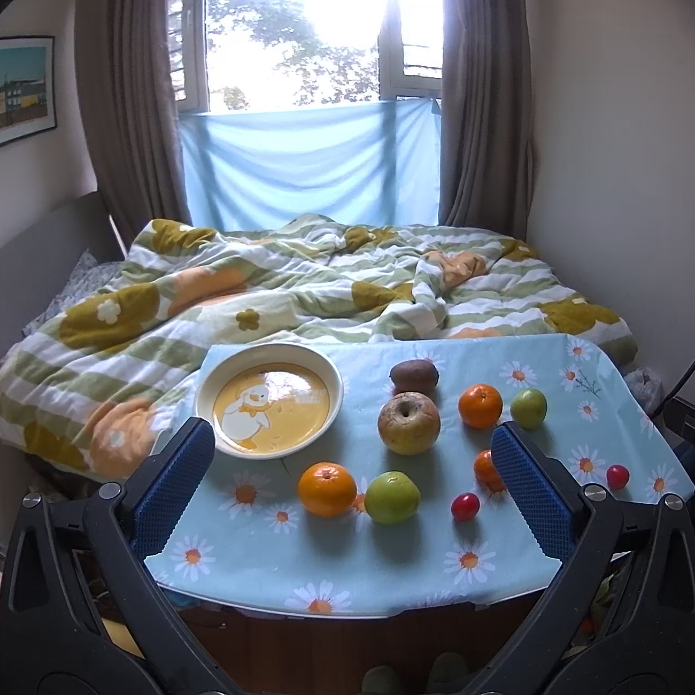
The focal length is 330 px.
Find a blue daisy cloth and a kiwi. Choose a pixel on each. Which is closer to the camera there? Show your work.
Blue daisy cloth: pixel (303, 556), depth: about 27.0 cm
Kiwi: pixel (414, 375), depth: about 43.5 cm
Compare the depths: 27.0 < 43.5
Closer to the camera: blue daisy cloth
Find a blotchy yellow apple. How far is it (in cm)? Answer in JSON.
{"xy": [409, 423], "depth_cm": 33.8}
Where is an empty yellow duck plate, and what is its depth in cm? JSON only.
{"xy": [270, 400], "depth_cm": 43.5}
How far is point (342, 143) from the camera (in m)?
1.435
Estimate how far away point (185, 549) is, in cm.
26.1
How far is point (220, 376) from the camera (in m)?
0.449
